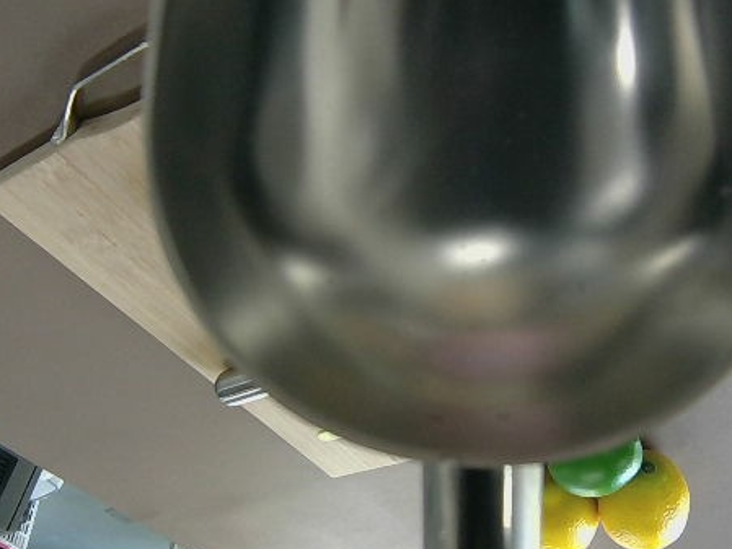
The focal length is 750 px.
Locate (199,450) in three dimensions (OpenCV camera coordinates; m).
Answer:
(-0.135, 0.143, 0.613)

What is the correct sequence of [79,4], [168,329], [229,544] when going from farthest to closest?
[229,544] → [168,329] → [79,4]

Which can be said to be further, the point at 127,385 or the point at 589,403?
the point at 127,385

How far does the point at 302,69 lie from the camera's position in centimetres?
12.2

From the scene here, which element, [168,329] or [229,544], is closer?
[168,329]

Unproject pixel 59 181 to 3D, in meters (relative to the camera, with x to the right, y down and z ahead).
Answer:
(-0.156, -0.047, 0.395)

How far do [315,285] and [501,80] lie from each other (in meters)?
0.043

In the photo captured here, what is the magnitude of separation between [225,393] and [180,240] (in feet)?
1.219

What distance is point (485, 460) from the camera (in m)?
0.098

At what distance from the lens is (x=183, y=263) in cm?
12.2

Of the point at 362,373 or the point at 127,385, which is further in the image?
the point at 127,385

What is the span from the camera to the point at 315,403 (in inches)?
4.53

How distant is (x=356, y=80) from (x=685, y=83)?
2.18 inches

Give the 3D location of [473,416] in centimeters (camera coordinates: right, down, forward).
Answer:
(1.5, 2.0, 10.5)

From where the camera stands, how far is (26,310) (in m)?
0.505

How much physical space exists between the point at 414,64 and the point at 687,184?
0.159 ft

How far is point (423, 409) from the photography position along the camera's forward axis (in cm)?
10.7

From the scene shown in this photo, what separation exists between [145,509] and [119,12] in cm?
49.6

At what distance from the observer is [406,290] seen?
11.3 centimetres

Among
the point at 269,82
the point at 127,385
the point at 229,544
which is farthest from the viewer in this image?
the point at 229,544

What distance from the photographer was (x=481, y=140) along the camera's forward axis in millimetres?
116

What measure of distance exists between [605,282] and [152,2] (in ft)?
0.933

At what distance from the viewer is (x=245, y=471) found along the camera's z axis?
63.1 cm
